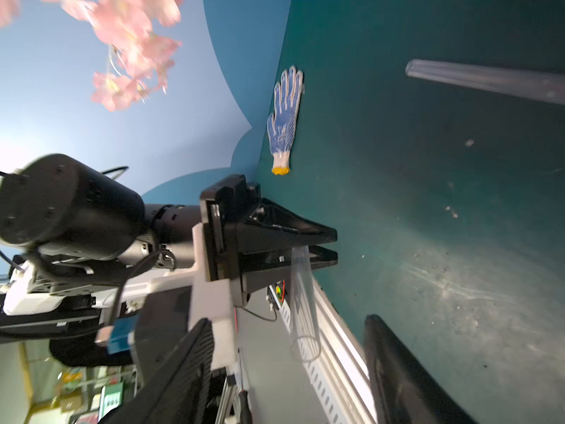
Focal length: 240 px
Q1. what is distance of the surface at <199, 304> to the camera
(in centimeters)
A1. Approximately 11.1 centimeters.

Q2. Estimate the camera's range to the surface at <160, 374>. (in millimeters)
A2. Maybe 77 millimeters.

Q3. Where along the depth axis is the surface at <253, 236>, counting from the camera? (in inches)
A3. 7.0 inches, roughly.

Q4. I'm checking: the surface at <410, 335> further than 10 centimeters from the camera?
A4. Yes

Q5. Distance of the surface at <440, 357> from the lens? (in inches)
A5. 9.1 inches, roughly.

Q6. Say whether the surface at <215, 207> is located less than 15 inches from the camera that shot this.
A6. Yes

